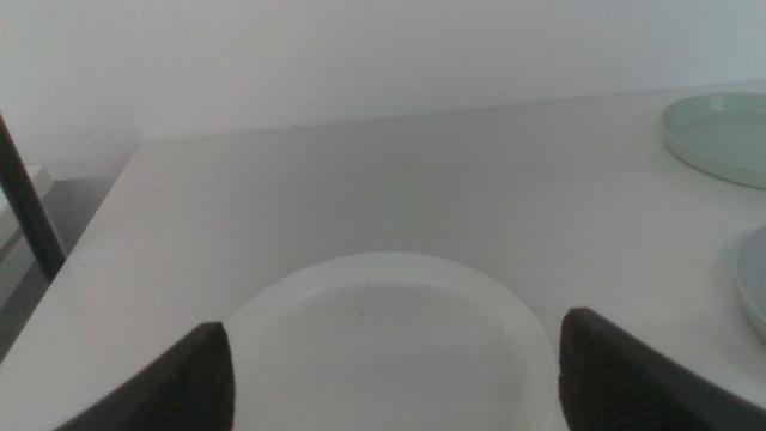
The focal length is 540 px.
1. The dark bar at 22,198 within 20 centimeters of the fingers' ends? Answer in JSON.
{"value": false}
